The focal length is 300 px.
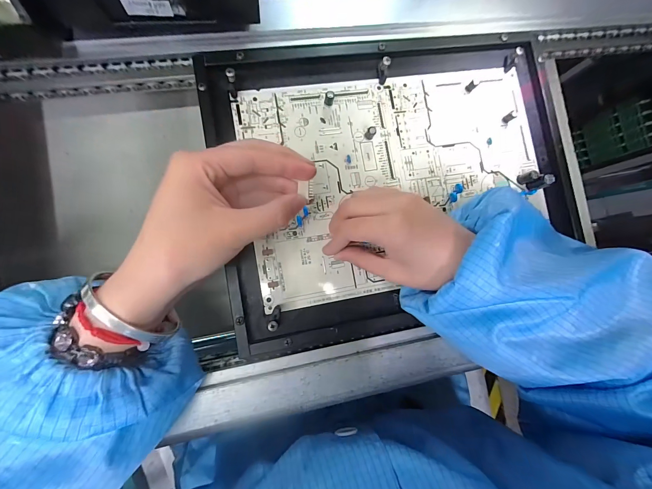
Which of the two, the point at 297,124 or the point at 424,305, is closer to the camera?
the point at 424,305

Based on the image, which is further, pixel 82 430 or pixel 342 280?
pixel 342 280

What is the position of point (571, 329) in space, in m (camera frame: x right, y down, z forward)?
(0.178, 0.062, 0.216)

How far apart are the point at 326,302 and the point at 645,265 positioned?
0.25 metres

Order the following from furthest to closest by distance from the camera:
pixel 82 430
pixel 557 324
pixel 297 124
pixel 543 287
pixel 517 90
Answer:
pixel 517 90, pixel 297 124, pixel 557 324, pixel 543 287, pixel 82 430

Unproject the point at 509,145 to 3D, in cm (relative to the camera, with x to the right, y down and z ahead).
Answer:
(18.4, -9.9, 29.7)

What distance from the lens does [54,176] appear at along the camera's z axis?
335 mm

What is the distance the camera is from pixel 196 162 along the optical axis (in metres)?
0.16

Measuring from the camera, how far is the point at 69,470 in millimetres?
159

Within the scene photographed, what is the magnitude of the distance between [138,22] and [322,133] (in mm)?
157

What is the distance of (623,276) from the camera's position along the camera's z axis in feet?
0.74

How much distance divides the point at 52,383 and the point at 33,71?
0.26 meters

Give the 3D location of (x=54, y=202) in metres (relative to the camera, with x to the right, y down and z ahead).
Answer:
(-0.306, -0.047, 0.334)

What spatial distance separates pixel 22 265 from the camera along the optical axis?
26.4 cm

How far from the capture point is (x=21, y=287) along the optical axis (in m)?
0.18

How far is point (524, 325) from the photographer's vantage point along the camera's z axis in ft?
0.69

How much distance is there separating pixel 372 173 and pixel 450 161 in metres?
0.08

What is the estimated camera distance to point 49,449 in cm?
16.1

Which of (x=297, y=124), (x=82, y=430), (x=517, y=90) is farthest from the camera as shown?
(x=517, y=90)

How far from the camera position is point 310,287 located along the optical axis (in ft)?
0.85

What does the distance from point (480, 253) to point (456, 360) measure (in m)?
0.12

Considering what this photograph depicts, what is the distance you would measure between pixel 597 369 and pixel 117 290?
30.7 centimetres

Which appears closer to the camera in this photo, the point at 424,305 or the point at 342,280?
the point at 424,305
